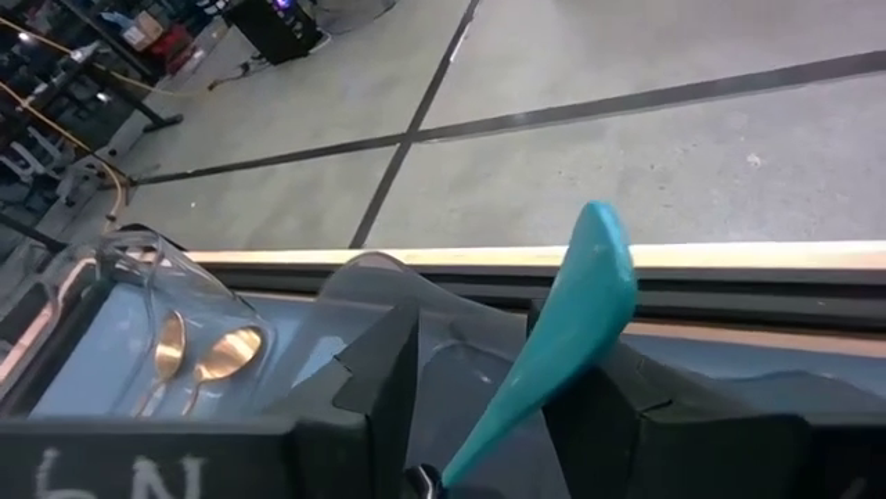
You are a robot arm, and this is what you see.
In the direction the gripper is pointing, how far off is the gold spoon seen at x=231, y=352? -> 7.2 in
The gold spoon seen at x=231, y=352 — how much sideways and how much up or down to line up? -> 6.4 in left / 5.2 in down
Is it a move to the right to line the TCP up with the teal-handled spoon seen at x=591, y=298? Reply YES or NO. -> YES
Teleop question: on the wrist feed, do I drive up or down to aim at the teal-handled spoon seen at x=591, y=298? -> Up
